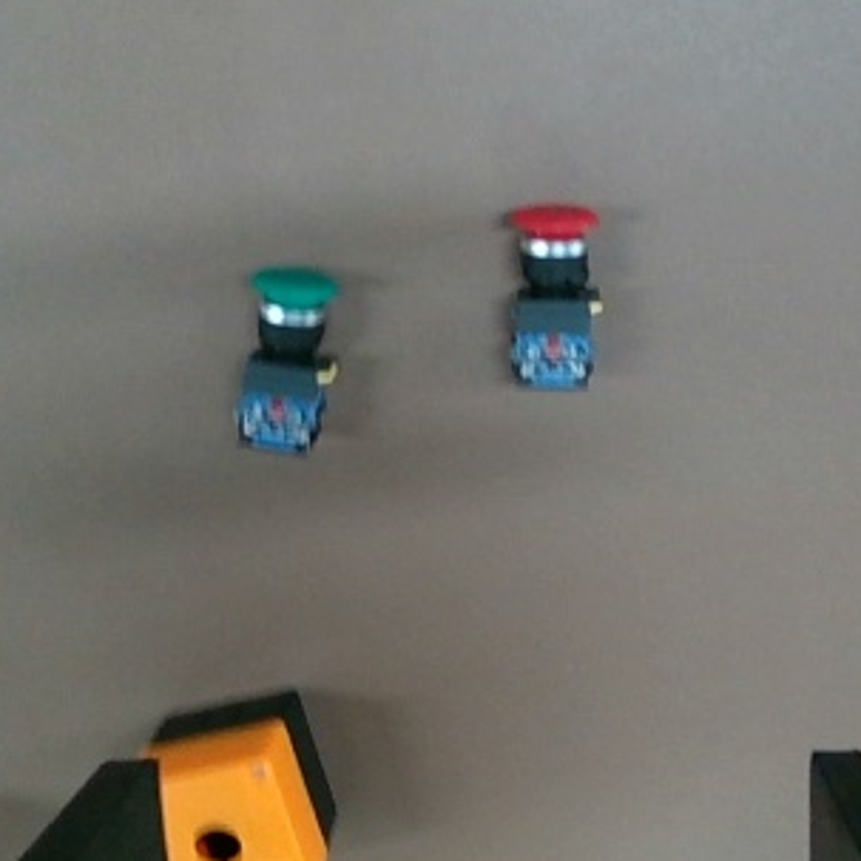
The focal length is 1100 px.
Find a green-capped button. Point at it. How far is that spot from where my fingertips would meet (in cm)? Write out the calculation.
Where the fingertips would meet: at (488, 774), depth ≈ 16.4 cm
Green-capped button: at (291, 285), depth ≈ 47.6 cm
Forward = object depth − fingertip depth = 47.6 − 16.4 = 31.2 cm
Right of the fingertips ≈ -10.6 cm
Down from the fingertips ≈ -9.8 cm
Total distance = √(forward² + right² + down²) = √(31.2² + (-10.6)² + (-9.8)²) = 34.4 cm
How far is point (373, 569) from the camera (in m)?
0.537
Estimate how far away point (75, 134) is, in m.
0.483
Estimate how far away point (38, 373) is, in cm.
51.0
